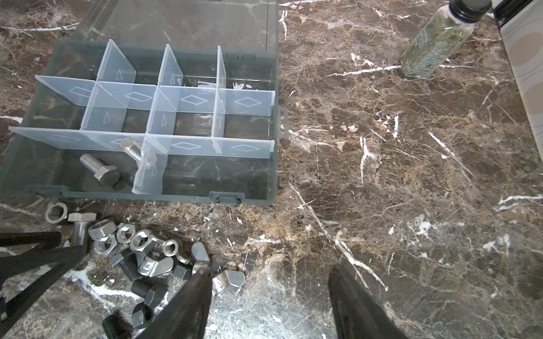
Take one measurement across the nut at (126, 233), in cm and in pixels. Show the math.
Actual size ≈ 2.3 cm
Opposite edges: (126, 223), (126, 243)
Size in the image = 243 - 223 = 20 px
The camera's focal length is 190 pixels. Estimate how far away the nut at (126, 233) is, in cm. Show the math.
Depth = focal length × actual size / size in the image = 190 × 2.3 / 20 = 21.8 cm
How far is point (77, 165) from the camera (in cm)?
25.6
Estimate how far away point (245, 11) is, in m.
0.356
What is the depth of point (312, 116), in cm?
30.0
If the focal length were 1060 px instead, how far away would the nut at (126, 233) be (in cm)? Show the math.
Depth = focal length × actual size / size in the image = 1060 × 2.3 / 20 = 121.9 cm
